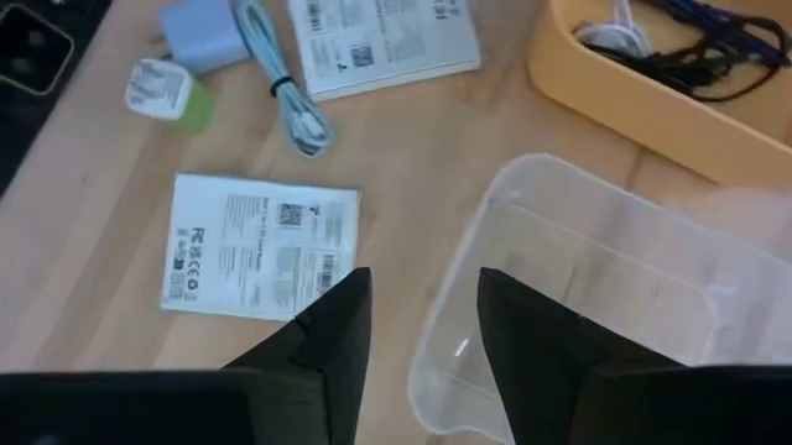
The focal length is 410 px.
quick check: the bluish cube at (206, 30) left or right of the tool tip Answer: left
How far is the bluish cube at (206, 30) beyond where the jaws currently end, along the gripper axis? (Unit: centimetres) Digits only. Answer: 16.4
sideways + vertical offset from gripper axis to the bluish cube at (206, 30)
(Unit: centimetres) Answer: left: 12.1, up: 7.9
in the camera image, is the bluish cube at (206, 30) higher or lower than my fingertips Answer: higher
